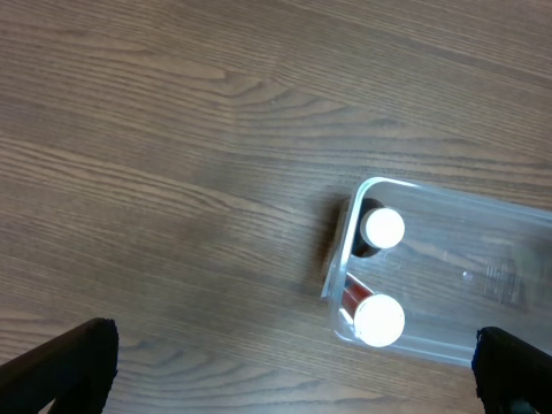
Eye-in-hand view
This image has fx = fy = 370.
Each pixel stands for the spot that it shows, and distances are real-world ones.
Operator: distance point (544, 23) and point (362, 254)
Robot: 35.0 cm
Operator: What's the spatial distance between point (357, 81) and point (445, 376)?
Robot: 32.6 cm
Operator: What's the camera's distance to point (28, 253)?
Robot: 37.3 cm
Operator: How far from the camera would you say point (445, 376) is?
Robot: 38.2 cm
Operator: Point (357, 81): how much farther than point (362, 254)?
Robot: 7.5 cm
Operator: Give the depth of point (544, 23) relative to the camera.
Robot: 40.5 cm
